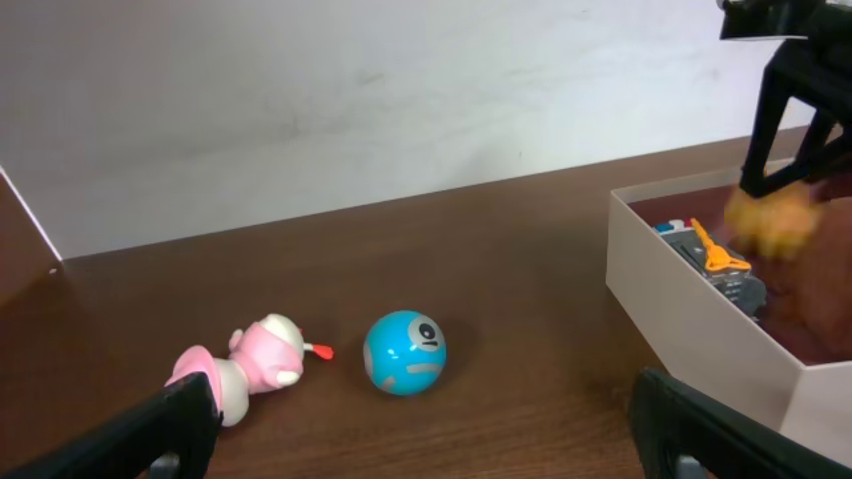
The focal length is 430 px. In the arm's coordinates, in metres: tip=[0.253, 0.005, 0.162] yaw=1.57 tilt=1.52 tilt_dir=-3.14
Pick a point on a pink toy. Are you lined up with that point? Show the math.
Pink toy: at (246, 373)
Going straight down, the gripper lands: below the image
Gap right in the image ≈ -0.158 m
Gap up in the image ≈ 0.164 m
Image right, in the arm's axes = (cos(yaw), sin(yaw)) = (cos(1.57), sin(1.57)) = (0.001, 1.000)
Image up, in the arm's axes = (-sin(yaw), cos(yaw)) = (-1.000, 0.001)
Move = gap right × image right + gap up × image up = -0.158 × (0.001, 1.000) + 0.164 × (-1.000, 0.001) = (-0.164, -0.158) m
Target = tip + move = (0.253, 0.005) + (-0.164, -0.158) = (0.089, -0.153) m
Length of the move = √((-0.164)² + (-0.158)²) = 0.228 m
Lined up (within 0.02 m)? 0.228 ≥ 0.02, so no
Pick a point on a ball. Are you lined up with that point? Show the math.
Ball: at (405, 353)
Going straight down, the gripper lands: below the image
Gap right in the image ≈ -0.034 m
Gap up in the image ≈ 0.147 m
Image right, in the arm's axes = (cos(yaw), sin(yaw)) = (cos(1.57), sin(1.57)) = (0.001, 1.000)
Image up, in the arm's axes = (-sin(yaw), cos(yaw)) = (-1.000, 0.001)
Move = gap right × image right + gap up × image up = -0.034 × (0.001, 1.000) + 0.147 × (-1.000, 0.001) = (-0.147, -0.034) m
Target = tip + move = (0.253, 0.005) + (-0.147, -0.034) = (0.106, -0.029) m
Length of the move = √((-0.147)² + (-0.034)²) = 0.151 m
Lined up (within 0.02 m)? 0.151 ≥ 0.02, so no
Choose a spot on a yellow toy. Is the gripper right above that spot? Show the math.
Yellow toy: at (771, 218)
Going straight down, the gripper lands: below the image
Gap right in the image ≈ 0.231 m
Gap up in the image ≈ 0.204 m
Image right, in the arm's axes = (cos(yaw), sin(yaw)) = (cos(1.57), sin(1.57)) = (0.001, 1.000)
Image up, in the arm's axes = (-sin(yaw), cos(yaw)) = (-1.000, 0.001)
Move = gap right × image right + gap up × image up = 0.231 × (0.001, 1.000) + 0.204 × (-1.000, 0.001) = (-0.204, 0.231) m
Target = tip + move = (0.253, 0.005) + (-0.204, 0.231) = (0.049, 0.236) m
Length of the move = √((-0.204)² + 0.231²) = 0.308 m
Lined up (within 0.02 m)? 0.308 ≥ 0.02, so no
